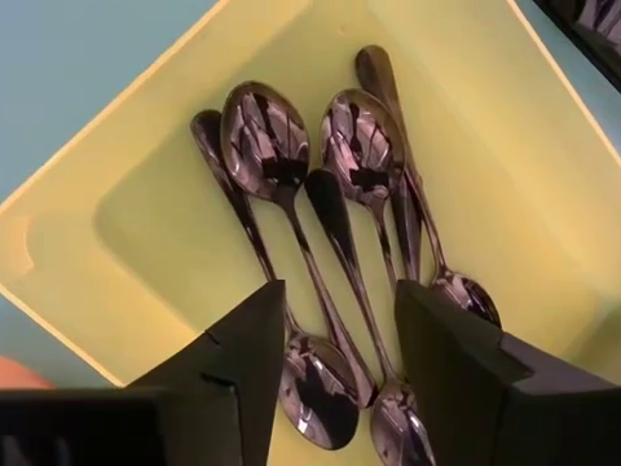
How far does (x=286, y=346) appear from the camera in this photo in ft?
0.675

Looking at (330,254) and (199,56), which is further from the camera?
(330,254)

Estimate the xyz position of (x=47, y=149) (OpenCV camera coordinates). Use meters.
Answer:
(-0.118, -0.037, 0.186)

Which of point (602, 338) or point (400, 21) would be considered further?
point (602, 338)

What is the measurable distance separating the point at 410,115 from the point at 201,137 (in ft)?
0.330

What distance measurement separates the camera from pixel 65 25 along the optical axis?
0.590 ft

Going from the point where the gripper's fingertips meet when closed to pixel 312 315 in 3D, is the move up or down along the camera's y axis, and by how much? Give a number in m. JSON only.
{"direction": "down", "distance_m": 0.023}

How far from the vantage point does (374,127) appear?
18.1 cm

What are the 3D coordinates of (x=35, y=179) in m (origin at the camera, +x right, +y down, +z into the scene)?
(-0.107, -0.021, 0.163)

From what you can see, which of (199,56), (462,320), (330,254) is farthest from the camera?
(330,254)

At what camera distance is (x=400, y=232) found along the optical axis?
212mm

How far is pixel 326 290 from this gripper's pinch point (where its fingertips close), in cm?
10.2

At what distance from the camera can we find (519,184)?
0.676 ft

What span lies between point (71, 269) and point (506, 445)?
176 millimetres

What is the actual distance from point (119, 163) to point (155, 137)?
2.0 cm

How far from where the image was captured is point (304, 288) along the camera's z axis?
21.1cm

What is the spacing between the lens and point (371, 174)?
19.0 centimetres

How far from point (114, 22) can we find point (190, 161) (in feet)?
0.221

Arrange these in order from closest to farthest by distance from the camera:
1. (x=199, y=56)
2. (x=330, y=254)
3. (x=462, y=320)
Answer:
(x=462, y=320), (x=199, y=56), (x=330, y=254)

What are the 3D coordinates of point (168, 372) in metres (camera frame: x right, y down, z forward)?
(-0.021, 0.020, 0.062)

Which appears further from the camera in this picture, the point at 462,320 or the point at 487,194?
the point at 487,194

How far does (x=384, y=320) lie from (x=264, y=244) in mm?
74

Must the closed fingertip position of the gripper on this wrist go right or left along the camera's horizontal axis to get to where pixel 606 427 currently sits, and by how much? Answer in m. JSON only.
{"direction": "right", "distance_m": 0.020}

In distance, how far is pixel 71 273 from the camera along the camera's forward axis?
0.577ft

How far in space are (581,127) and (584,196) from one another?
0.133 ft

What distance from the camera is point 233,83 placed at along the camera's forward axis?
193 mm

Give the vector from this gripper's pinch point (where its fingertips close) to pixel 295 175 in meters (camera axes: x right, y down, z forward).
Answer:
(-0.017, -0.043, 0.074)
